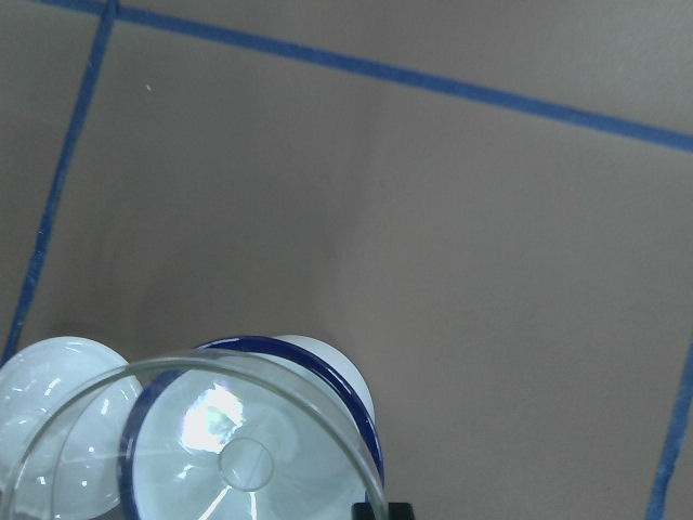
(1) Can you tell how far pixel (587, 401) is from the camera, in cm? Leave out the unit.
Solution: 28.9
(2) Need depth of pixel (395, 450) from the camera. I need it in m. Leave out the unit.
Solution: 0.296
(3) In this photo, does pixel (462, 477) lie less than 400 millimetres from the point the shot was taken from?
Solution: Yep
